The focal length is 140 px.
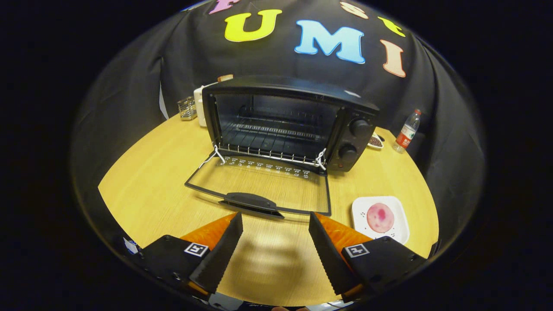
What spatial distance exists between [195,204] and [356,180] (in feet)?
1.215

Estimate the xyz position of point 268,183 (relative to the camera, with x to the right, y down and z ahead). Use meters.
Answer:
(-0.024, 0.061, 0.284)

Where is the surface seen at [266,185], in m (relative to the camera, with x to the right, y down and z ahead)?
(-0.029, 0.066, 0.277)

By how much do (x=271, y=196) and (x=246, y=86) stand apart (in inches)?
9.12

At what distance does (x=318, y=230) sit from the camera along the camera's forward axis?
4.26 inches

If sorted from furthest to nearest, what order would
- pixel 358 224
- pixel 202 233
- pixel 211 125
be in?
pixel 211 125
pixel 358 224
pixel 202 233

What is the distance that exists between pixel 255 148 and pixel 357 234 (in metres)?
0.275

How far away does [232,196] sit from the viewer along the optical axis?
21.5 cm

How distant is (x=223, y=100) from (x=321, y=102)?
0.207 meters

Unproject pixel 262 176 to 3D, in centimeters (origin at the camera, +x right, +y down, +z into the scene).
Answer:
(-3.9, 4.5, 29.9)

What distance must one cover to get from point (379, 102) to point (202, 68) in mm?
1006

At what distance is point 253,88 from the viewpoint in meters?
0.196

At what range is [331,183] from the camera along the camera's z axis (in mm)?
298

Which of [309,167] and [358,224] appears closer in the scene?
[358,224]

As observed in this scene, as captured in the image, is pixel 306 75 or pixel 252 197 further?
pixel 306 75

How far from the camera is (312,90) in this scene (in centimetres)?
19.1

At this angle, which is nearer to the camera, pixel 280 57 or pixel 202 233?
pixel 202 233

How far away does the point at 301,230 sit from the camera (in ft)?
0.663

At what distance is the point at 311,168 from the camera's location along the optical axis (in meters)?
0.318

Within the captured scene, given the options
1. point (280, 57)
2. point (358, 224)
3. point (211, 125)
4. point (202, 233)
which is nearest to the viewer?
point (202, 233)

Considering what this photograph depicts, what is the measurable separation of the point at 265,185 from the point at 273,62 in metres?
0.626

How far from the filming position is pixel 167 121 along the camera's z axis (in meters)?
0.517

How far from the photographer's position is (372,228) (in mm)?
192
